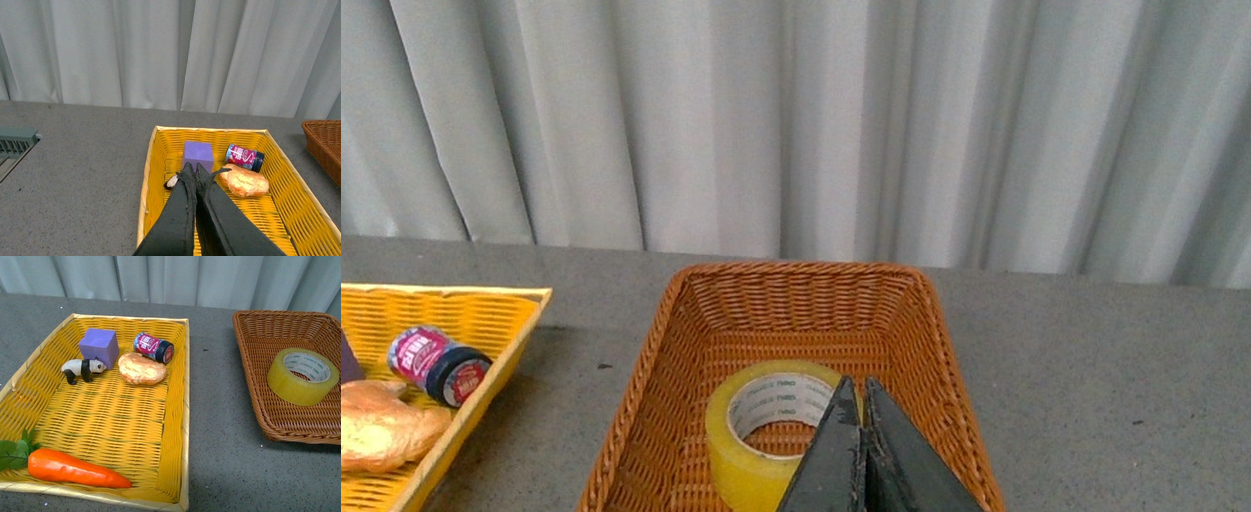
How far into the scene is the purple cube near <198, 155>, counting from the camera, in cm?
43.0

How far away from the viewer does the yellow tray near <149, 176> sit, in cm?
38.6

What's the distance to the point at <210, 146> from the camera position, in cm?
45.7

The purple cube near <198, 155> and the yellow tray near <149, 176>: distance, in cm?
10.9

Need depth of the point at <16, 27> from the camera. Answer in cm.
59.5

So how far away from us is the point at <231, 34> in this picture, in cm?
59.4

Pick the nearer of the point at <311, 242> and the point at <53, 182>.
point at <311, 242>

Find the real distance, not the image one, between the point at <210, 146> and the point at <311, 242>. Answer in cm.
23.3

